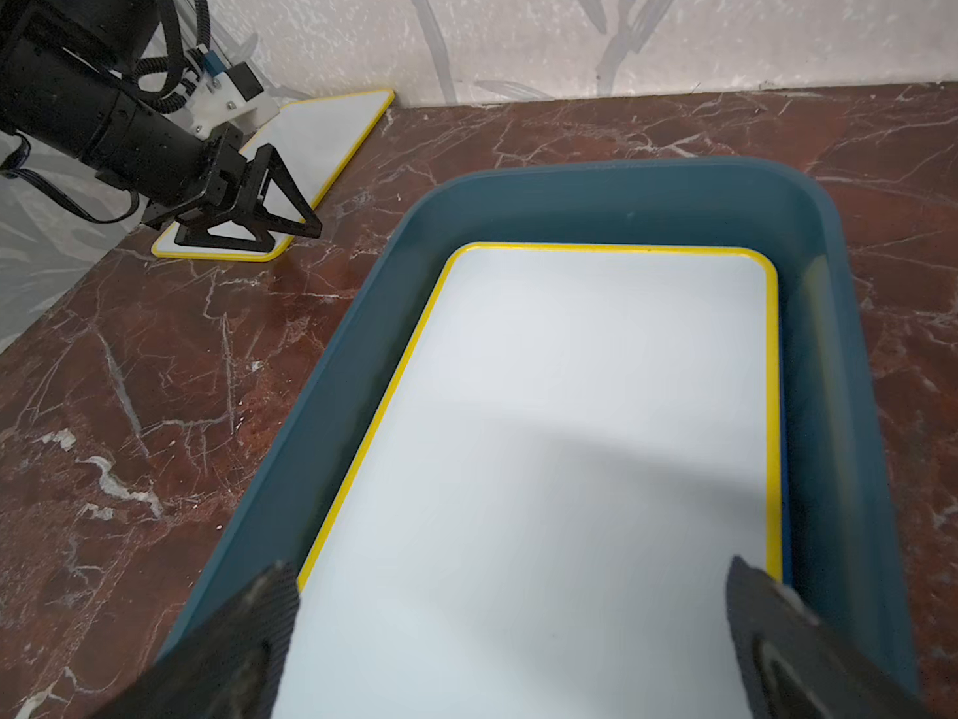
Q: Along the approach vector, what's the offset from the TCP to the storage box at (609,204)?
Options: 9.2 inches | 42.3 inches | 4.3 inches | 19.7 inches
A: 9.2 inches
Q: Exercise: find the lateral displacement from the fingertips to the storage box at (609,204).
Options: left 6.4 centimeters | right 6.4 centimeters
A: right 6.4 centimeters
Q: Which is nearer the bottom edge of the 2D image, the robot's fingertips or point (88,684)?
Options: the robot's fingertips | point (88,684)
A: point (88,684)
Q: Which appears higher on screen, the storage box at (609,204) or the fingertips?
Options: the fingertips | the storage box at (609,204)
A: the storage box at (609,204)
